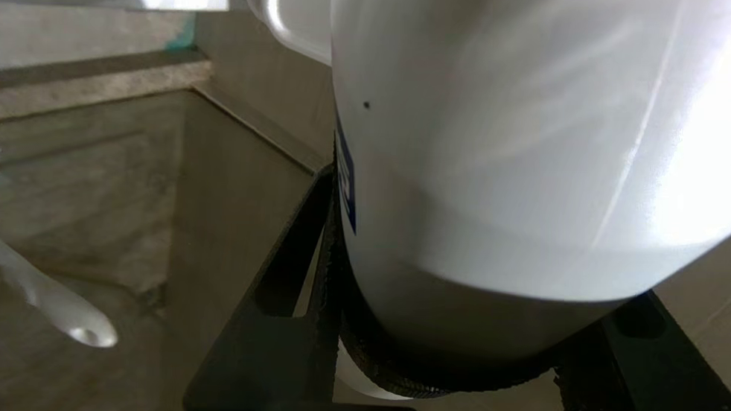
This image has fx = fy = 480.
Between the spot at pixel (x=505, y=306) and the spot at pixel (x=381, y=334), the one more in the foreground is the spot at pixel (x=505, y=306).
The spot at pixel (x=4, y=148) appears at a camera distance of 68.3 centimeters.
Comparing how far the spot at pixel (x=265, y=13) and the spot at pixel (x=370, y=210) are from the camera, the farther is the spot at pixel (x=265, y=13).
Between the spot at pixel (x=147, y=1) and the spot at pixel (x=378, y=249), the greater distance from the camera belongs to the spot at pixel (x=147, y=1).
